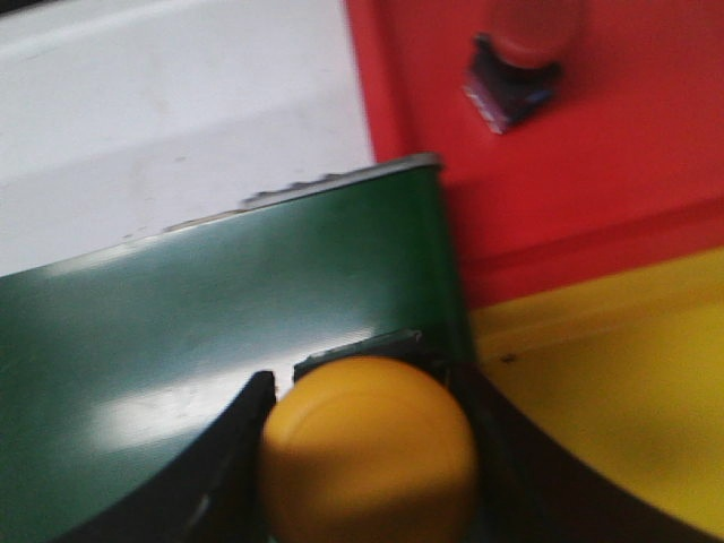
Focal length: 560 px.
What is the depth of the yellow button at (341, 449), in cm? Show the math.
Physical size ≈ 3.4 cm
Edge pixels: (260, 449), (475, 449)
Size in the image = 475 − 260 = 215 px
Depth = focal length × physical size ÷ size in the image = 560 × 3.4 ÷ 215 = 8.9 cm
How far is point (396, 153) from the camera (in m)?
0.265
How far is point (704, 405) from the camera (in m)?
0.257
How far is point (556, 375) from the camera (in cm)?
26.6
